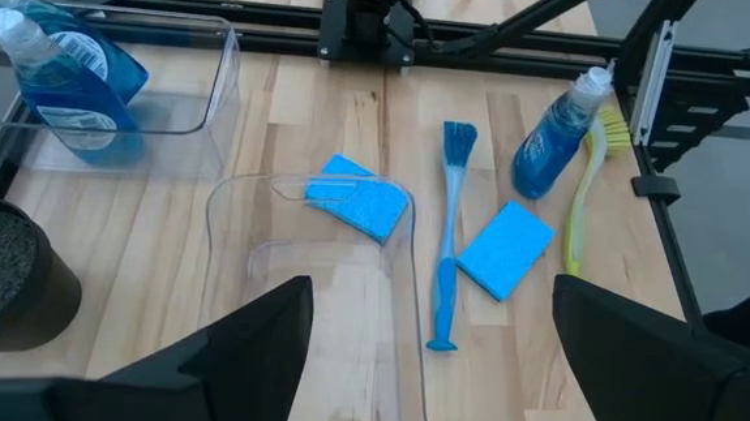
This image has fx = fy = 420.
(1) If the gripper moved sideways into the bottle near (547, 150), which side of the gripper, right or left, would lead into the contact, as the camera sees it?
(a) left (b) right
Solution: b
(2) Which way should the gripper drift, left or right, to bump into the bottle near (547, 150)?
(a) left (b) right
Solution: b
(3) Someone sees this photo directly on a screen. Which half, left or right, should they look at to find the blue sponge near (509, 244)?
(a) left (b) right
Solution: b
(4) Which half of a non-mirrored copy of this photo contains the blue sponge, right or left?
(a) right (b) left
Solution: a
